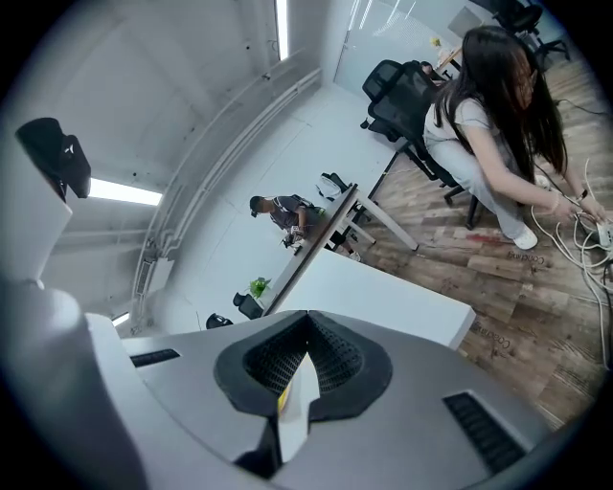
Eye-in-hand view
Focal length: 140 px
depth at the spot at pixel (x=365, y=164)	2.90 m
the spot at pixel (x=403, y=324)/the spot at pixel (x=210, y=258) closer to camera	the spot at pixel (x=403, y=324)
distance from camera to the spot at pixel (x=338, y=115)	2.76 m
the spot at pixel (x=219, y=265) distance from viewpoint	2.90 m
